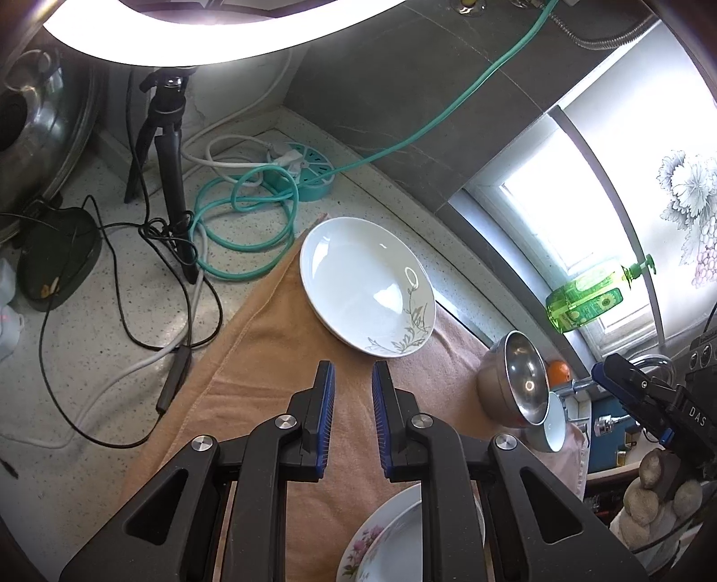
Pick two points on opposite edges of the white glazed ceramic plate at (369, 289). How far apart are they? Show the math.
True size ~ 17.9 cm
Opposite edges: (311, 231), (424, 344)
Apparent size = sqrt((424 - 311)**2 + (344 - 231)**2) = 160 px
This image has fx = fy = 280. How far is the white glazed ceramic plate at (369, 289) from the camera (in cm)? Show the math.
Depth = focal length * true size / apparent size = 280 * 17.9 / 160 = 31.3 cm
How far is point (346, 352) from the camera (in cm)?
28.0
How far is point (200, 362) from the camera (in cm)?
20.4
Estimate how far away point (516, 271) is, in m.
0.482
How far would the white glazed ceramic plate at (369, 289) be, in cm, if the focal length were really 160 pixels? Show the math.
Depth = focal length * true size / apparent size = 160 * 17.9 / 160 = 17.9 cm
